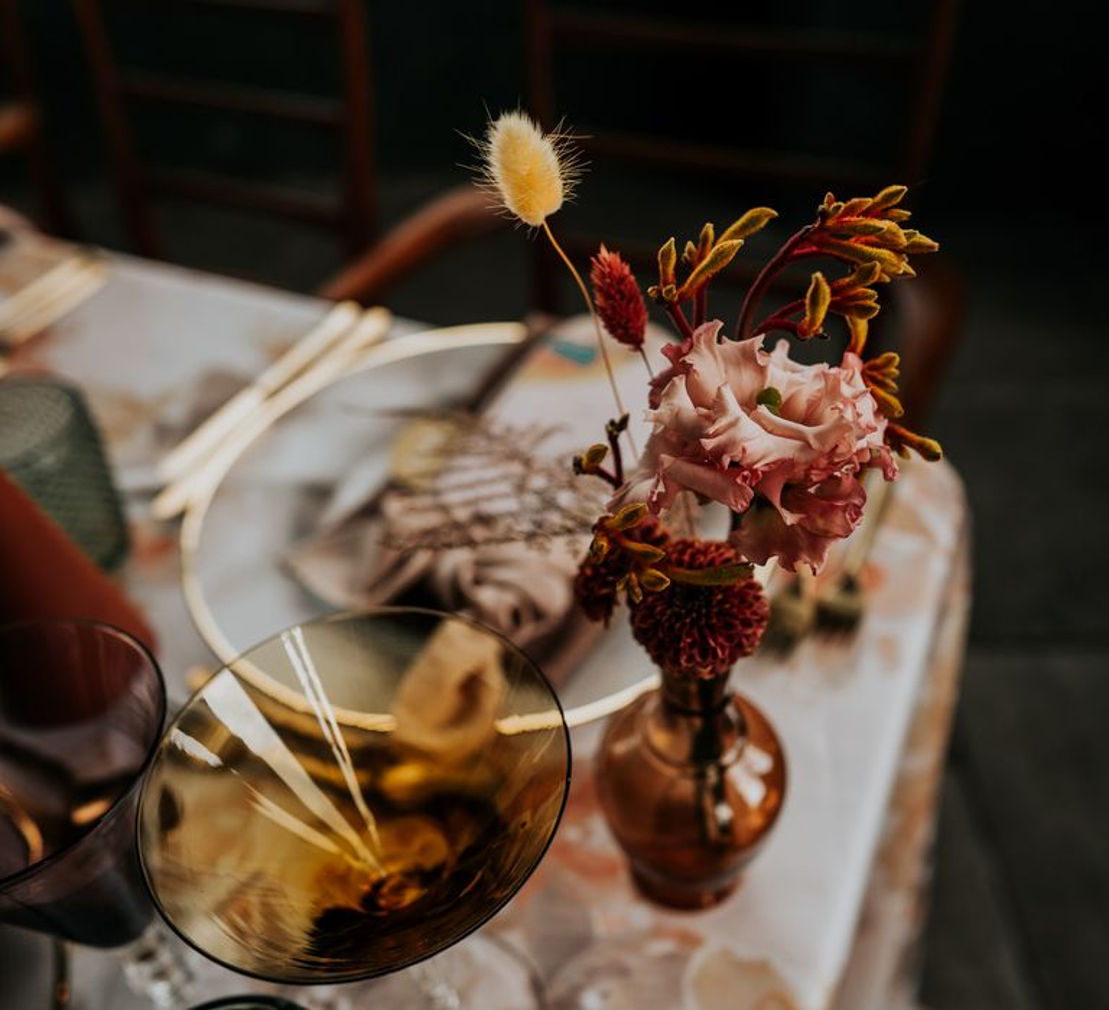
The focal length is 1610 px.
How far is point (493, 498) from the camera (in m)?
0.85
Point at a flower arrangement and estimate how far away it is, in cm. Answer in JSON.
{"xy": [727, 407], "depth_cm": 56.7}
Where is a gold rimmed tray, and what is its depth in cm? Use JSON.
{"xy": [311, 471], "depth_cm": 96.8}
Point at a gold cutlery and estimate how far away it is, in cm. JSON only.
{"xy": [269, 410], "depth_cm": 103.5}
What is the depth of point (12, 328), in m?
1.17
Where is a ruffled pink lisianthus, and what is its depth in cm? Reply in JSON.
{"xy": [763, 443], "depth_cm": 56.6}
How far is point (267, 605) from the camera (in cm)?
87.5
